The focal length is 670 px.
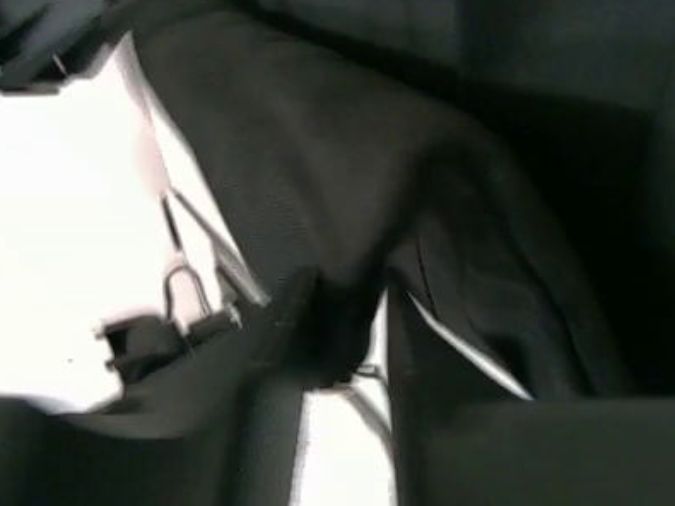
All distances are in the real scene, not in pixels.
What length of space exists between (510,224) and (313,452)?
0.606 m

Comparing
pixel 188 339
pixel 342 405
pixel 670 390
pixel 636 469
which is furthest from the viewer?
pixel 188 339

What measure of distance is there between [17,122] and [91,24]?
529 mm

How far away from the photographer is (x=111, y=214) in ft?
3.192

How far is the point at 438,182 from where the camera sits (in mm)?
172

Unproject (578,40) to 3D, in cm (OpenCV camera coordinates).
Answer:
(5.9, -5.2, 15.7)

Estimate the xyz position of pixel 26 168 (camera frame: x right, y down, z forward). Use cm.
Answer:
(-41.0, -11.3, 89.7)

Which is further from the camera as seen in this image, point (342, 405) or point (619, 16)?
point (342, 405)

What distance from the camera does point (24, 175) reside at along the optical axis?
0.899 m

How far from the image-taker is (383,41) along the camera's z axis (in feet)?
0.776

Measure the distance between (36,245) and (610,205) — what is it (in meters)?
0.916

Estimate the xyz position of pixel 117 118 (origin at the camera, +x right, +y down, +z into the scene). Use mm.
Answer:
(-300, -184, 919)

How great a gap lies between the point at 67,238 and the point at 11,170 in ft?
0.401

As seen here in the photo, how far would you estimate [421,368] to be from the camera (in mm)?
90

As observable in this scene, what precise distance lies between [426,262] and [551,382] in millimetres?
44

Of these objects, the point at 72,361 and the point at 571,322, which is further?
the point at 72,361

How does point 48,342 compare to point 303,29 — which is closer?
point 303,29

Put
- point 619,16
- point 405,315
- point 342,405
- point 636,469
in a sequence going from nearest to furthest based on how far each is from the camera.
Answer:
1. point 636,469
2. point 405,315
3. point 619,16
4. point 342,405

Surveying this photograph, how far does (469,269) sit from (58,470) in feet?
0.488

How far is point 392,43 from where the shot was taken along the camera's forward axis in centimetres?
23.2

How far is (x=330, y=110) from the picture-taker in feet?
0.654

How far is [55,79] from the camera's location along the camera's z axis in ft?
1.475

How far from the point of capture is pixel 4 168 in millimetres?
886
